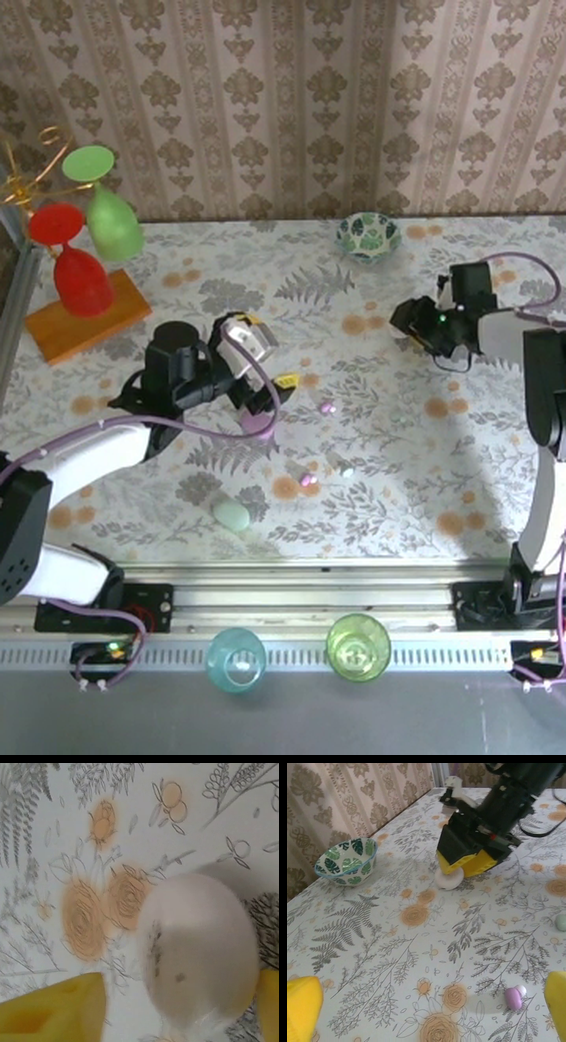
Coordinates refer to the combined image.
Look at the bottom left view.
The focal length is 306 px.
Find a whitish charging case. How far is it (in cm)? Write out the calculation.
Location: (195, 949)
Opposite edges: (186, 874), (210, 1033)
Apparent size = √((210 − 186)² + (1033 − 874)²) = 161 px
Physical size ≈ 4.8 cm
Distance = focal length × physical size / apparent size = 306 × 4.8 / 161 = 9.1 cm
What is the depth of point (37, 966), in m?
0.208
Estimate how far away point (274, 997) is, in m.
0.078
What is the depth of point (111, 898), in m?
0.148
